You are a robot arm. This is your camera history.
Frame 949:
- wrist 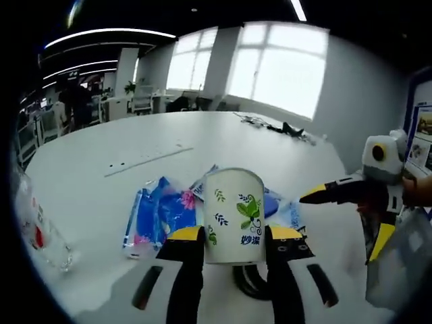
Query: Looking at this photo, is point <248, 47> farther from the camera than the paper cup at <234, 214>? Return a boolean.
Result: true
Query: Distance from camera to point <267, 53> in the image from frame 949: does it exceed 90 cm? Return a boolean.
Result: true
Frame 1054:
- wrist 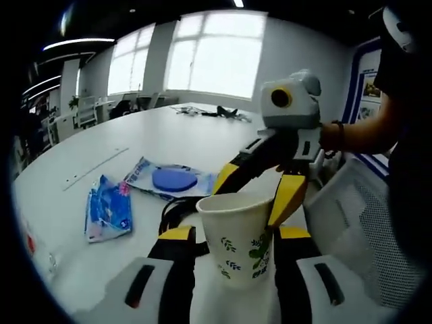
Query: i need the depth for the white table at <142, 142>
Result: The depth is 47.0 cm.
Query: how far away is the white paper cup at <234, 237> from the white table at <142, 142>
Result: Straight line: 53.2 cm.
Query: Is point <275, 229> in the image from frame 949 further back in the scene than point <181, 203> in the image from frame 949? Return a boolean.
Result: false
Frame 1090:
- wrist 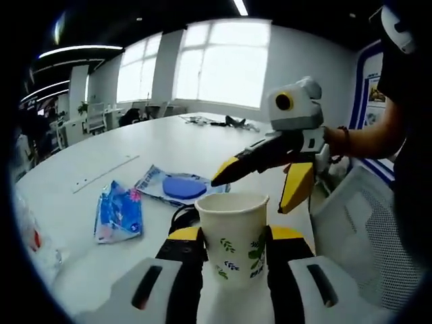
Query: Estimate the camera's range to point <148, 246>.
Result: The camera is 17.4 cm from point <148, 246>.
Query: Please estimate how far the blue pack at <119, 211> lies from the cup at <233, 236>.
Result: Just about 24.1 cm.
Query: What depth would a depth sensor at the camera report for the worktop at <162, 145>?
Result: Approximately 56.6 cm.
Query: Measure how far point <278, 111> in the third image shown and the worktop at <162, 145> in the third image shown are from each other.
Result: Estimated: 52.5 cm.
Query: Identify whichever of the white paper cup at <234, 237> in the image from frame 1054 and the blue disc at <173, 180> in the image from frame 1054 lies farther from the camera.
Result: The blue disc, I'd say.
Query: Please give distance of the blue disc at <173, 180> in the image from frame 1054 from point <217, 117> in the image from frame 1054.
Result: I get 84.8 cm.
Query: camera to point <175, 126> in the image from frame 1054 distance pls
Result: Depth: 69.0 cm.
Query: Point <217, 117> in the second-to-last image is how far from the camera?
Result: Point <217, 117> in the second-to-last image sits about 104.0 cm away.
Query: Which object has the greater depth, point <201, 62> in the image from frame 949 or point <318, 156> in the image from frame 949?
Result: The more distant is point <201, 62> in the image from frame 949.
